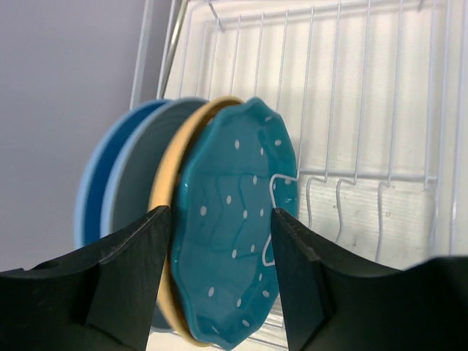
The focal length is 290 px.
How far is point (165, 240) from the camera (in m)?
0.144
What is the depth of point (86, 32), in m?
0.333
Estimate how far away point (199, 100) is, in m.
0.233
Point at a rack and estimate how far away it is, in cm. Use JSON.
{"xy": [363, 77], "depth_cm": 32.0}
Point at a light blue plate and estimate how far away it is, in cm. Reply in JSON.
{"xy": [95, 177], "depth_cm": 18.1}
